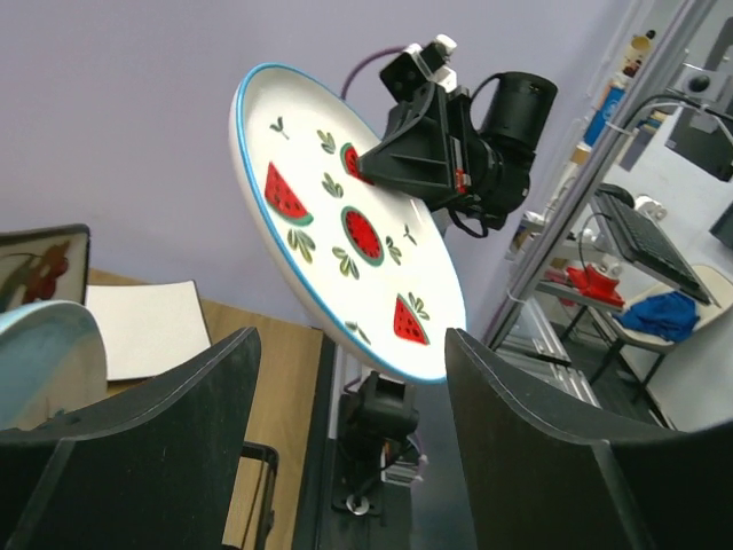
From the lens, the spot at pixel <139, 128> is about 72 centimeters away.
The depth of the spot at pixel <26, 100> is 69 centimeters.
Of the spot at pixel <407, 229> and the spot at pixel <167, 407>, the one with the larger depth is the spot at pixel <407, 229>.
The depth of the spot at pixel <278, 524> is 55 centimeters.
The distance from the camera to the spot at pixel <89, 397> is 29 centimeters.
